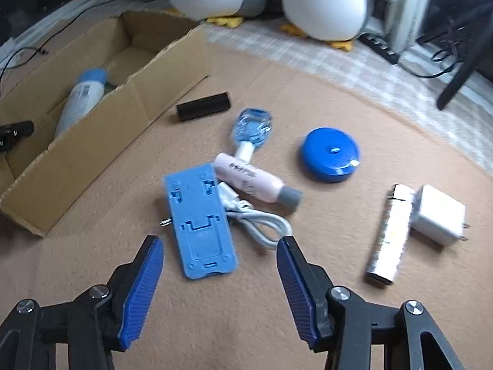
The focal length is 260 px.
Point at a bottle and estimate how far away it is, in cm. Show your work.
Location: (244, 176)
Edge pixels: (213, 162), (299, 202)
Apparent size = sqrt((299 - 213)^2 + (202 - 162)^2) = 95 px
True size ≈ 7.0 cm
Depth = focal length * true size / apparent size = 260 * 7.0 / 95 = 19.2 cm
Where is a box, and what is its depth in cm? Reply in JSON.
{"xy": [25, 178], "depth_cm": 15.3}
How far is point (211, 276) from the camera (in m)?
0.172
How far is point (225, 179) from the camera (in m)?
0.196
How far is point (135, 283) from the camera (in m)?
0.082
